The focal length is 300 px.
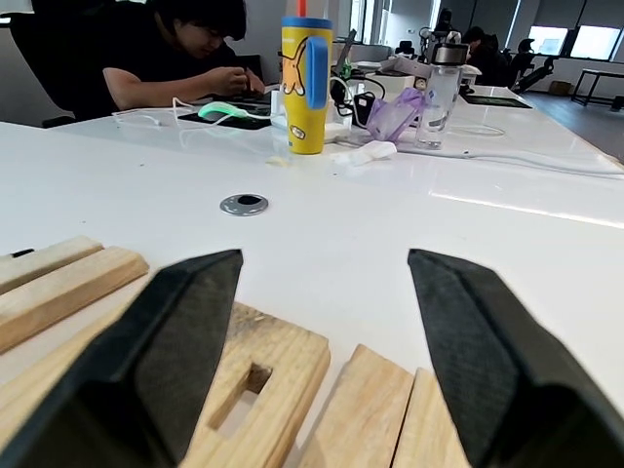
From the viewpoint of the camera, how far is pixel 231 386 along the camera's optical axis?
0.15 metres

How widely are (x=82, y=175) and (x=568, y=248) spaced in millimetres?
613

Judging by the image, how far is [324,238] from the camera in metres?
0.31

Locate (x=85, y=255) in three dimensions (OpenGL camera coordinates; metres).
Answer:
(-0.191, -0.006, -0.246)

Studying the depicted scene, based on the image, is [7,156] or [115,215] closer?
[115,215]

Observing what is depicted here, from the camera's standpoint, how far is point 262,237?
0.31 m

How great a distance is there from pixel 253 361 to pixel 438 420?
0.10 m

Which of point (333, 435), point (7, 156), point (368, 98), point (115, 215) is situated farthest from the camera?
point (368, 98)

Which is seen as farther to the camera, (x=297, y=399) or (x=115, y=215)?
(x=115, y=215)

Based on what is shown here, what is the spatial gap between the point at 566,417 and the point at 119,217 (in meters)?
0.38

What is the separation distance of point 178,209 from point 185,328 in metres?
0.32

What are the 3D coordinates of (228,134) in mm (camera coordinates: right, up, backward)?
(-194, 258, -664)

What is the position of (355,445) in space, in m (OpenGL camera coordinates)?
(0.018, -0.086, -0.131)

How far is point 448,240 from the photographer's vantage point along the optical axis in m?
0.32

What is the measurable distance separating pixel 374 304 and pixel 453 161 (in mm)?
432

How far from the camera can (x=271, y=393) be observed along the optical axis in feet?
0.48

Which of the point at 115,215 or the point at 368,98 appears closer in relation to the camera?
the point at 115,215

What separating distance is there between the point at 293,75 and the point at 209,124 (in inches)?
12.86

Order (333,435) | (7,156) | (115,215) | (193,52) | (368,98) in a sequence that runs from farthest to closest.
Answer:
1. (193,52)
2. (368,98)
3. (7,156)
4. (115,215)
5. (333,435)

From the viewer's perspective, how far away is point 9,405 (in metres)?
0.13

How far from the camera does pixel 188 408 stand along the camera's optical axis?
6.9 centimetres

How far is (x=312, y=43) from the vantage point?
1.436 feet

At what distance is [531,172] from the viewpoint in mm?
508
